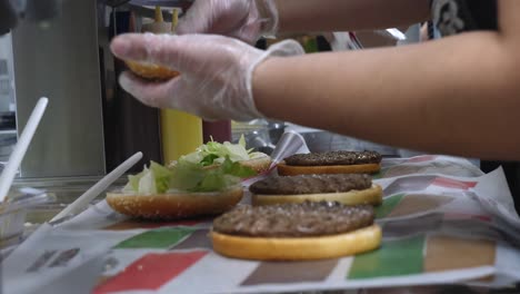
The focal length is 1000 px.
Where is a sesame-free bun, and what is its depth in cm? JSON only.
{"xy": [297, 245], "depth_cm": 69.1}
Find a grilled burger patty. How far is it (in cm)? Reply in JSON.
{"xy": [295, 219], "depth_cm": 72.3}
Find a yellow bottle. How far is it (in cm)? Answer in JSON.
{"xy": [179, 127], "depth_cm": 130.2}
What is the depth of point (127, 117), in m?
1.292
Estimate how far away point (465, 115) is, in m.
0.672
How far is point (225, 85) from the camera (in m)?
0.736
